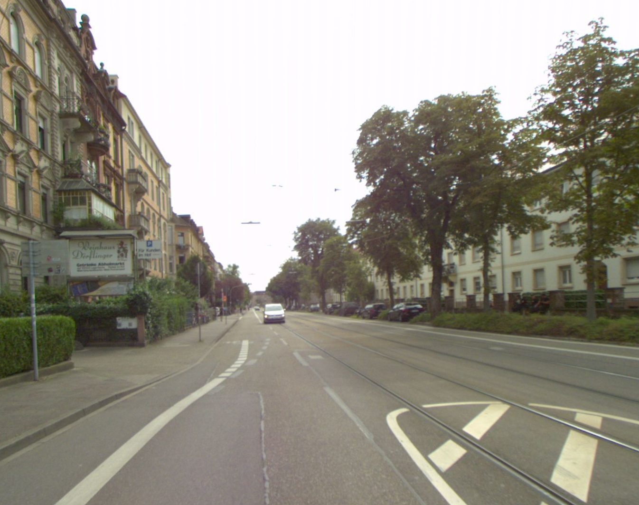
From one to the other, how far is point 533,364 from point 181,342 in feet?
47.2

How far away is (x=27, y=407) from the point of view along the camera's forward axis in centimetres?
659

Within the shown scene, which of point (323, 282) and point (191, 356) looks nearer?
point (191, 356)

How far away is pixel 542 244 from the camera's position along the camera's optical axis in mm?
34689

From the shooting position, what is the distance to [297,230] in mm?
67227

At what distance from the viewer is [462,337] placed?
18151 mm

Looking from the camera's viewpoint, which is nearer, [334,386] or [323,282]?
[334,386]

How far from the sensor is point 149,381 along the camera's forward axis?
932cm

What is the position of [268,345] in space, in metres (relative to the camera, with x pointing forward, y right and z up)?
(17.10, -2.13, -3.78)

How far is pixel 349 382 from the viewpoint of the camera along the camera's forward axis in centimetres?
884

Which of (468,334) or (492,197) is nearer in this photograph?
(468,334)

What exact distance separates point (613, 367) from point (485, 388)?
12.1 feet

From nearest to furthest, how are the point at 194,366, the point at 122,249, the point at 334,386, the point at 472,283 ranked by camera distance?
the point at 334,386 < the point at 194,366 < the point at 122,249 < the point at 472,283

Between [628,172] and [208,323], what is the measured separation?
3042 cm

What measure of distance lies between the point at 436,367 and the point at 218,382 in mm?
5253

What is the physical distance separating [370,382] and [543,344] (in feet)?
28.2

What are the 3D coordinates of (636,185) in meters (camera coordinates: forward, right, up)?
(16.10, 10.49, 2.11)

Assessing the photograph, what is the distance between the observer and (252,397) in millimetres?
7368

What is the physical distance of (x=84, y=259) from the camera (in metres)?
16.3

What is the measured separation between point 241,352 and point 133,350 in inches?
174

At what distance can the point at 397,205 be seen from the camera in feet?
93.8

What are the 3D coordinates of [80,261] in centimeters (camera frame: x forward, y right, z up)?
(1633, -951, -33)

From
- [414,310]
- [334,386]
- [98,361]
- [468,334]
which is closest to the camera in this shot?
[334,386]
